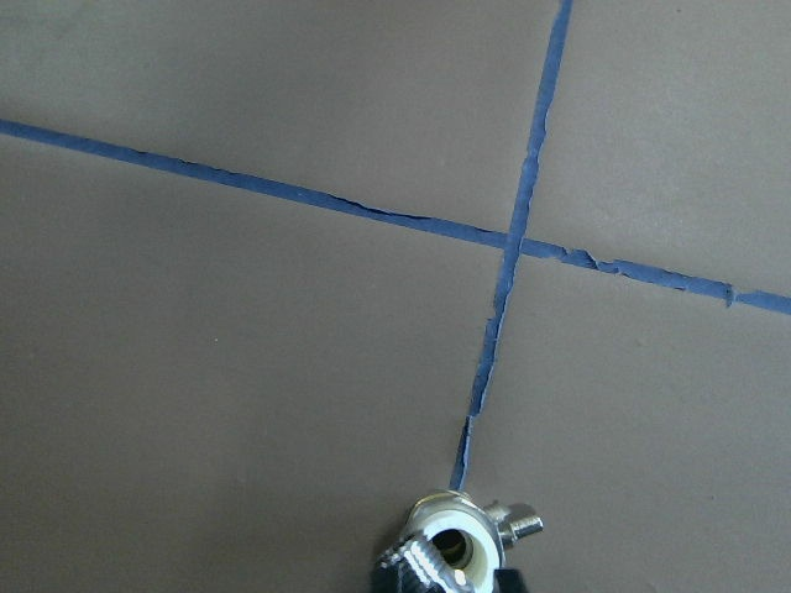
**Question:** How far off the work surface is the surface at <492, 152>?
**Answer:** 0.0cm

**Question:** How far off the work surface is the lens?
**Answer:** 32.9cm

